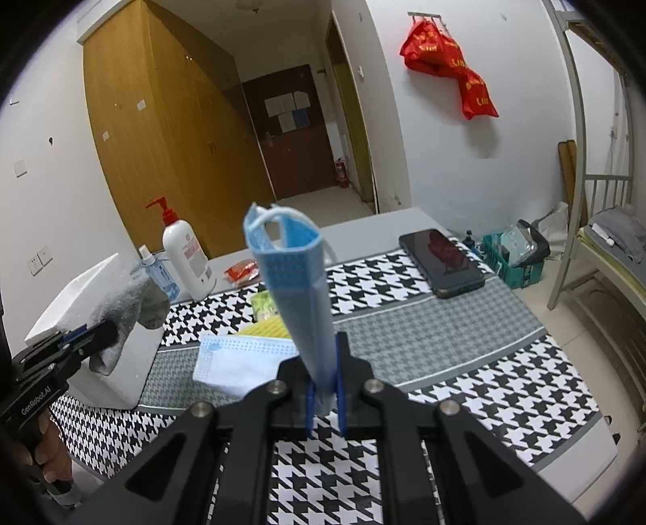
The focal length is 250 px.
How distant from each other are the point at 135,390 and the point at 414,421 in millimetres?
356

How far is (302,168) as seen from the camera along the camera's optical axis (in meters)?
3.590

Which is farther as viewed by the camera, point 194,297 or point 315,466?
point 194,297

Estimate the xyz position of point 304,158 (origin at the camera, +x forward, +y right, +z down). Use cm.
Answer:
(350.2, -30.1, -179.3)

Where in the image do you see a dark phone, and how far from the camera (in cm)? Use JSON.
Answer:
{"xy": [442, 263], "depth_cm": 32.2}

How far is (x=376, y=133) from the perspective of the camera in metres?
1.486

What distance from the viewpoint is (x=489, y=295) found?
262 millimetres

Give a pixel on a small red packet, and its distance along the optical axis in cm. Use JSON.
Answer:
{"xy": [242, 271], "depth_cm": 41.2}

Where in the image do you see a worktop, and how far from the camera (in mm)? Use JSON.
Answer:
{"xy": [424, 323], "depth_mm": 261}

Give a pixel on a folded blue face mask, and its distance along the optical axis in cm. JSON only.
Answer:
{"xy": [299, 291], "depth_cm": 6.2}

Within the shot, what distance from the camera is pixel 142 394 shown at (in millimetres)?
250

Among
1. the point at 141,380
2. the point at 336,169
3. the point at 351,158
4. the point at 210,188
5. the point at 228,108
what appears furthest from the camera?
the point at 336,169

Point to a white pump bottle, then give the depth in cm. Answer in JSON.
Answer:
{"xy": [188, 255], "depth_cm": 38.1}

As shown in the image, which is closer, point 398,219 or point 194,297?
point 194,297

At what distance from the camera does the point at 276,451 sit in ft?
0.576

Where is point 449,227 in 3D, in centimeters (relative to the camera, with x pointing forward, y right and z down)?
(134.9, 76.8, -29.0)

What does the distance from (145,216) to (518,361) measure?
6.040 ft

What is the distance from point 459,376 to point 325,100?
389.2 centimetres

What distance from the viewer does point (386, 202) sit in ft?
5.989

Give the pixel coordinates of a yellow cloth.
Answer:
(269, 327)

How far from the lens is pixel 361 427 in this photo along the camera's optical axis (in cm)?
6.6

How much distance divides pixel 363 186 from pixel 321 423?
2.807 metres

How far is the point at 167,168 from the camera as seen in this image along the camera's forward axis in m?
1.153
